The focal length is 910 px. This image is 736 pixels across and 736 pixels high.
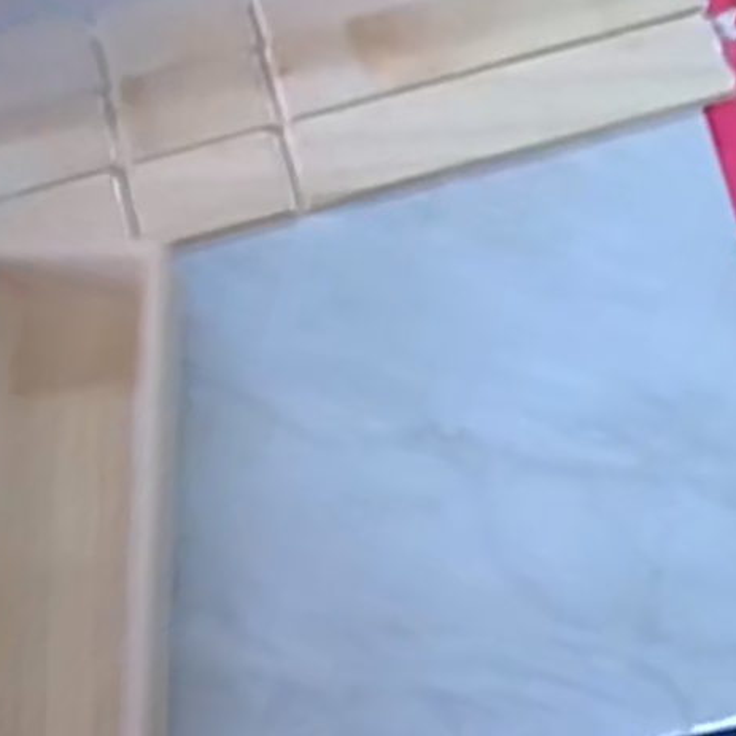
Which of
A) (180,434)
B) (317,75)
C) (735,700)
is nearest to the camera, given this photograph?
(735,700)

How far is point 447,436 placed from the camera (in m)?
0.51

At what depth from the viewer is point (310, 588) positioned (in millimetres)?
481

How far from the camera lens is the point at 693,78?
0.59 meters

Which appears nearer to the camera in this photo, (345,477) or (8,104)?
(345,477)

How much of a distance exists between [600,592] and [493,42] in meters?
0.35

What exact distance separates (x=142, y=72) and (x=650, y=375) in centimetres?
37.0

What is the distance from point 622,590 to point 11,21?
20.80 inches

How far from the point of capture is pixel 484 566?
488mm

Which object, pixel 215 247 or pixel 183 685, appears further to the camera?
pixel 215 247

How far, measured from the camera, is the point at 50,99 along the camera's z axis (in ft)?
2.00

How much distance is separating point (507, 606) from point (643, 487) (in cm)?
10.0

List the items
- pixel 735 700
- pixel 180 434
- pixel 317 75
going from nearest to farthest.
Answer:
pixel 735 700
pixel 180 434
pixel 317 75

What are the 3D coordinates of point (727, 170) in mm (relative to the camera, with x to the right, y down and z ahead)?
(219, -115, 570)

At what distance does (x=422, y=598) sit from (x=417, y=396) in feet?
0.38

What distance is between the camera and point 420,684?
0.47 meters

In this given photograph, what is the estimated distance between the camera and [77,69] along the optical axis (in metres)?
0.62

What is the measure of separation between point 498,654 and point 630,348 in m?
0.19

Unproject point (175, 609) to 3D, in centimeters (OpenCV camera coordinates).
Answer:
(-10.1, 12.9, 46.5)

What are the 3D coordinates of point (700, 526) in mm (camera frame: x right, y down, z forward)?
(181, 88, 481)

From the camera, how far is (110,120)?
23.65 inches

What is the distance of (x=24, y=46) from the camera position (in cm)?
63.1

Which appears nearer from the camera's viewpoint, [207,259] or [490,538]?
[490,538]
